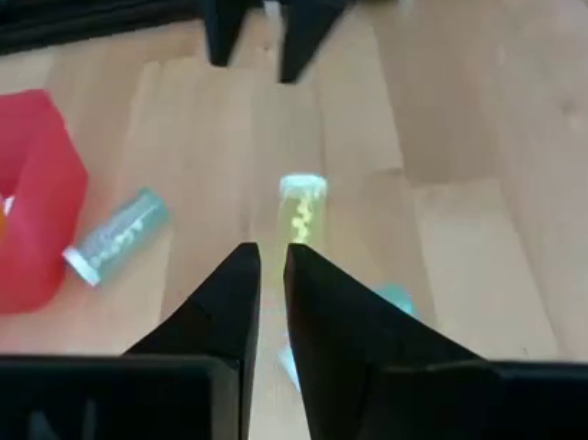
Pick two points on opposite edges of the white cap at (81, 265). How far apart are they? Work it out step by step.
Real size: about 2.7 cm
Edges: (65, 249), (98, 283)
Size in the image = sqrt((98 - 65)^2 + (283 - 249)^2) = 47 px
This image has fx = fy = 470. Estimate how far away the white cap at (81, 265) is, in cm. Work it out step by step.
Distance from the camera = focal length * real size / size in the image = 470 * 2.7 / 47 = 27.0 cm
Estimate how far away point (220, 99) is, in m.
0.342
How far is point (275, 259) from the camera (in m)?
0.254
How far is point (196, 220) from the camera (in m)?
0.283
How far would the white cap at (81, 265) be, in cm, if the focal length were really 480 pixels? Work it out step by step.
Distance from the camera = focal length * real size / size in the image = 480 * 2.7 / 47 = 27.6 cm
